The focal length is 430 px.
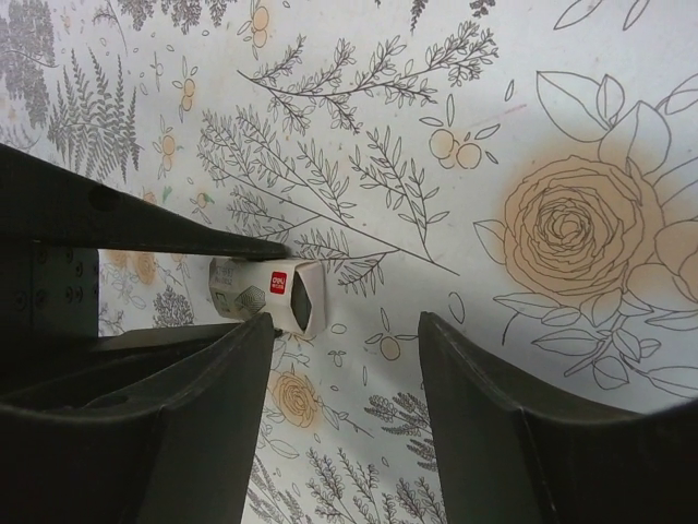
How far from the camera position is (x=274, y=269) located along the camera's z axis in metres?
0.172

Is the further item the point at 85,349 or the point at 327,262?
the point at 327,262

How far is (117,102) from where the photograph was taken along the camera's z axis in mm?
272

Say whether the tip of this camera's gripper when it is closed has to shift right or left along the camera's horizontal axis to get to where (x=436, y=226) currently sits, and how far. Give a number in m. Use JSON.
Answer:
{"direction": "right", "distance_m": 0.031}

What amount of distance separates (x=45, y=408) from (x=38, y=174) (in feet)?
0.200

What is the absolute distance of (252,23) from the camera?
18.7cm

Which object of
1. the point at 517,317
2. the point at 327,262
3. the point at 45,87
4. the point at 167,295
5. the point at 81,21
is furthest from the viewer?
the point at 45,87

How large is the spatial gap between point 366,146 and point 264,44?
72mm

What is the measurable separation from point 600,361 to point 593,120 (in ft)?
0.217

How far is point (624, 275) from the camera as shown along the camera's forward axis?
11.3cm

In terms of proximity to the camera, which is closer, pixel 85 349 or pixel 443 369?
pixel 443 369

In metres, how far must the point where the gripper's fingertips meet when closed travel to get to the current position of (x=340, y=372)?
0.042

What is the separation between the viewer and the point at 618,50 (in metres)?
0.107

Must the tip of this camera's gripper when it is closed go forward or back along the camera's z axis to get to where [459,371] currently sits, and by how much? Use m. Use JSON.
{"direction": "back", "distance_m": 0.054}

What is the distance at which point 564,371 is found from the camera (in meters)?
0.126

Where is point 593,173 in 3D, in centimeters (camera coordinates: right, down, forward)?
(6.6, -2.5, 11.4)

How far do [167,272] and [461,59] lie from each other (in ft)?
0.674

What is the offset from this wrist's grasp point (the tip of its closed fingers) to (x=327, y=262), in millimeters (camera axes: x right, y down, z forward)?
(-8, -21, 29)

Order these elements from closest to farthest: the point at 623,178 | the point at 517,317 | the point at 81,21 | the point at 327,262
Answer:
1. the point at 623,178
2. the point at 517,317
3. the point at 327,262
4. the point at 81,21

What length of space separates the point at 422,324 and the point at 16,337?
126 mm

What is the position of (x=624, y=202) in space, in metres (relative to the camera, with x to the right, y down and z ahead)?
(0.072, -0.017, 0.111)

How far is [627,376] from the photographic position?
0.116m

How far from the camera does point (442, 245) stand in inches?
5.70

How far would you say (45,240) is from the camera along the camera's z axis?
0.367 ft

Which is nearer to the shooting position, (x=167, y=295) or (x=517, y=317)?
(x=517, y=317)

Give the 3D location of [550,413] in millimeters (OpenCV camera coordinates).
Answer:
(31, 22, 65)

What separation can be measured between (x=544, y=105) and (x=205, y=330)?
144 mm
